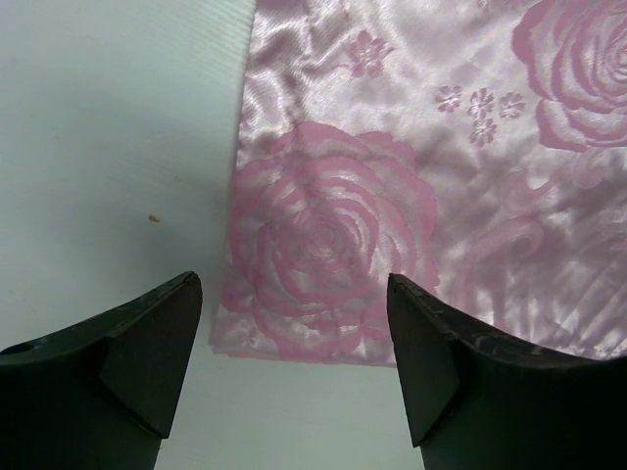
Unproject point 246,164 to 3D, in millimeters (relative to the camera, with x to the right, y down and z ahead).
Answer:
(-36, -45, 232)

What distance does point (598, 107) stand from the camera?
25.0 cm

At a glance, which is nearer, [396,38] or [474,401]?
[474,401]

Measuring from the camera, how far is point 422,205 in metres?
0.253

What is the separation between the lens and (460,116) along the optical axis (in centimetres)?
23.9

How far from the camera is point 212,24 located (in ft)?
0.671

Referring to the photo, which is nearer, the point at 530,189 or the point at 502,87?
the point at 502,87

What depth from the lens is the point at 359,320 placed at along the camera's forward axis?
0.918ft

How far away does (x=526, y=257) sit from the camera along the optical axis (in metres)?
0.279

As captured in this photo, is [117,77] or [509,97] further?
[509,97]

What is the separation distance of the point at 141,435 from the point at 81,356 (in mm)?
38

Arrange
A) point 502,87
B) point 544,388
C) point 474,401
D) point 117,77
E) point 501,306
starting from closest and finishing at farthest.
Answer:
1. point 544,388
2. point 474,401
3. point 117,77
4. point 502,87
5. point 501,306

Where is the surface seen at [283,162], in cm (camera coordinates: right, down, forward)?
(-1.4, -4.7, 23.4)

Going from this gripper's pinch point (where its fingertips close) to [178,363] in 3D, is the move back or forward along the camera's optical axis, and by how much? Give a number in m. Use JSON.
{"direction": "back", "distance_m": 0.024}

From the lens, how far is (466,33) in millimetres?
222

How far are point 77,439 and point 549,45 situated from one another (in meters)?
0.295

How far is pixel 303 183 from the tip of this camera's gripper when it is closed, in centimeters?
10.4

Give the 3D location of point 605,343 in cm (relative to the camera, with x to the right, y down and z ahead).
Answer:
(24.9, 8.7, 31.6)

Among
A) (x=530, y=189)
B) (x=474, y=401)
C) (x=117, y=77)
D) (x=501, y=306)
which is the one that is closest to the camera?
(x=474, y=401)

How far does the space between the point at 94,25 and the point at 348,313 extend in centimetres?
23.0

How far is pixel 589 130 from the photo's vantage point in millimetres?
254

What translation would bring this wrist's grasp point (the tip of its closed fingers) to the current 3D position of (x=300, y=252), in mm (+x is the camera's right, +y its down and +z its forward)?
(2, -8, 104)

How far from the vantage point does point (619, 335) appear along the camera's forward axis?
1.036 feet

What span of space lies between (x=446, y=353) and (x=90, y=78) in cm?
22.1

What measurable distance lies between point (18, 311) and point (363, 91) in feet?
0.841

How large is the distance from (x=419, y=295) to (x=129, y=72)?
191mm

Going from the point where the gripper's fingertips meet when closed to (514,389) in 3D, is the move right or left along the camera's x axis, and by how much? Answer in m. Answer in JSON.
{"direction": "right", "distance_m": 0.036}
